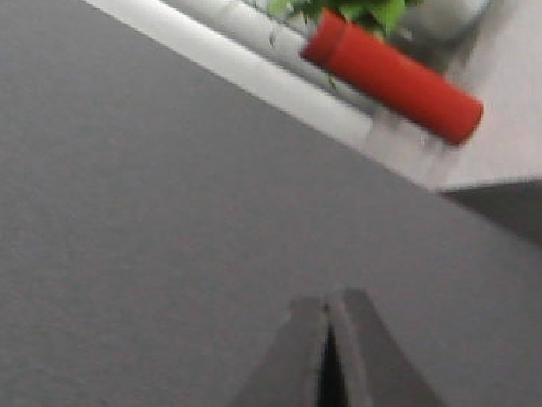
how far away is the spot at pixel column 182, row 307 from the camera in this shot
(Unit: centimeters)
That's 38.6 cm.
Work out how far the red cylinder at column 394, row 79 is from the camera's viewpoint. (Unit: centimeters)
Close to 75.5 cm.
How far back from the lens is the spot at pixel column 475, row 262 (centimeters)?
I'd say 50.8 cm.
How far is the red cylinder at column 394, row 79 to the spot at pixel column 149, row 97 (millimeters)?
approx 355 mm
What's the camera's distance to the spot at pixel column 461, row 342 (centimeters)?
Close to 45.2 cm.
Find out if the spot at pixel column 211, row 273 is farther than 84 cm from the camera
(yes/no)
No.
